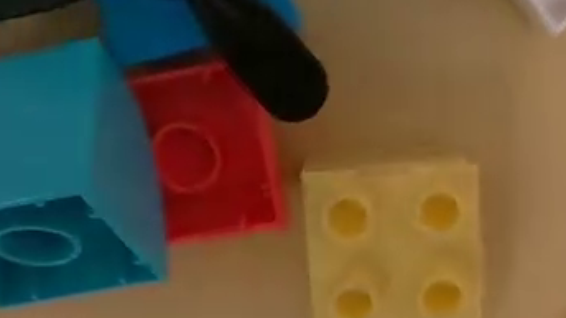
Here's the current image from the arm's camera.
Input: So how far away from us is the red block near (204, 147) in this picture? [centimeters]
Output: 12.2 centimeters
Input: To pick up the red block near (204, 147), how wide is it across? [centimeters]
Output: 2.3 centimeters
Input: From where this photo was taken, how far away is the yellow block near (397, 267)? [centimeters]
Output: 12.2 centimeters
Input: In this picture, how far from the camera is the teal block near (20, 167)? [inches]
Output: 3.8 inches
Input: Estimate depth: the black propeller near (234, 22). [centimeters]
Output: 10.4 centimeters
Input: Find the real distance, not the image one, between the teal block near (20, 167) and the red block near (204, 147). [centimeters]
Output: 3.5 centimeters
